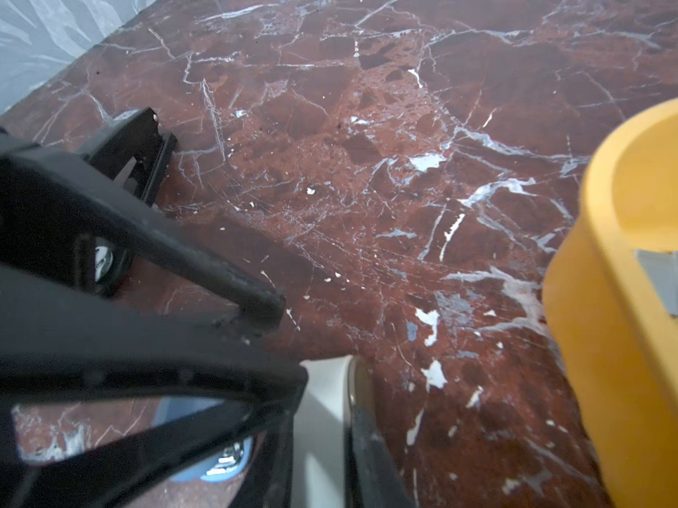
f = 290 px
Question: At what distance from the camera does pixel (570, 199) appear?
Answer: ~163 millimeters.

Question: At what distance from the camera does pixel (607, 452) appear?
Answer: ~96 millimeters.

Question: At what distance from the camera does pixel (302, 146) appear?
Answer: ~220 millimeters.

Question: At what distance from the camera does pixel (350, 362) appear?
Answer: ~110 millimeters.

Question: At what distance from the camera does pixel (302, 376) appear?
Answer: ~73 millimeters.

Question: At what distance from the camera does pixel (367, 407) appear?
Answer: ~114 millimeters.

